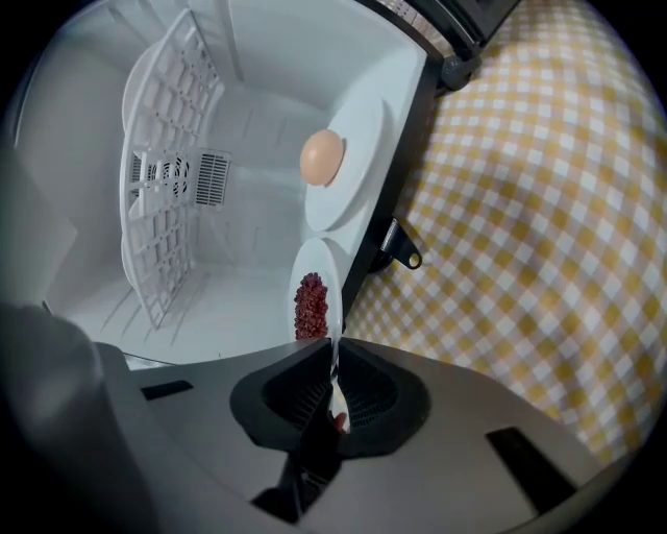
Find which of pixel column 229, row 164 and pixel column 192, row 311 lies farther from the camera.
pixel column 229, row 164

pixel column 428, row 274 further from lens than pixel column 294, row 123
no

Which one is less deep in the scene, pixel column 226, row 312 or pixel column 367, row 147?
pixel column 367, row 147

Say whether pixel column 366, row 305 is located less than 0.1 m from the camera that shot this.
no

Distance from pixel column 366, row 305 to pixel column 226, row 312? Report lengths in meters.
approximately 0.207 m

What is the true 3D distance from pixel column 229, row 164 to pixel column 192, row 311? Report lengths in meters.
approximately 0.244 m

